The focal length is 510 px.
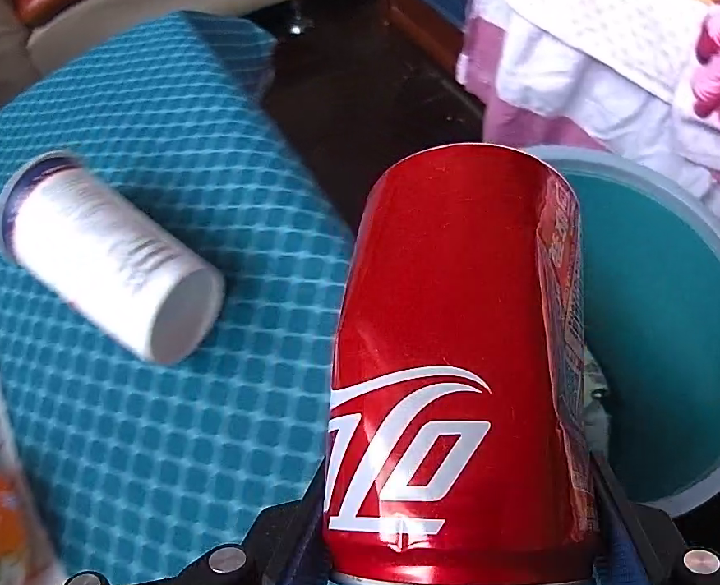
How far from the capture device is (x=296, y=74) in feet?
3.58

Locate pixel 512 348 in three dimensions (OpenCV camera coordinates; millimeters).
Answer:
(28, 10, 90)

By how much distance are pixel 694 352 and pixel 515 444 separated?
12.32 inches

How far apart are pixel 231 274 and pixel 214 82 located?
14.2 cm

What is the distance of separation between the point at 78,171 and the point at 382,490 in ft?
0.65

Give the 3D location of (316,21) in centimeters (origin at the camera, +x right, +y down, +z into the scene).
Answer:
(-14.2, -70.6, 118.7)

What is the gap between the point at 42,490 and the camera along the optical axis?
17.7cm

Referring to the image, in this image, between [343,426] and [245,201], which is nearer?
[343,426]

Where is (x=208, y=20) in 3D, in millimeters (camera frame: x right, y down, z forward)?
(-141, -234, 380)

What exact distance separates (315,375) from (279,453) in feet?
0.11

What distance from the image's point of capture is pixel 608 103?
424mm

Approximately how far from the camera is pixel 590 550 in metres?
0.08

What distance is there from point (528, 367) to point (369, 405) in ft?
0.10

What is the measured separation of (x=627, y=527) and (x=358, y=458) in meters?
0.05

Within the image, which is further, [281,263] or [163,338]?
[281,263]

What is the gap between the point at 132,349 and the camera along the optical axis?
17.5 centimetres

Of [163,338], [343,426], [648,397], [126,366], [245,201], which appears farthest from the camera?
[648,397]

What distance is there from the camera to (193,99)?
10.90 inches

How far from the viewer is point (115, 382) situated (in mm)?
197

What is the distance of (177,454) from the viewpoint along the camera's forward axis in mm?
180

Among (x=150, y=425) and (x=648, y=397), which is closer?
(x=150, y=425)

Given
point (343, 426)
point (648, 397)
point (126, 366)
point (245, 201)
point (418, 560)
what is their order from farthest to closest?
point (648, 397), point (245, 201), point (126, 366), point (343, 426), point (418, 560)

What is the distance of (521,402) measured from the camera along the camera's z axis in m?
0.09
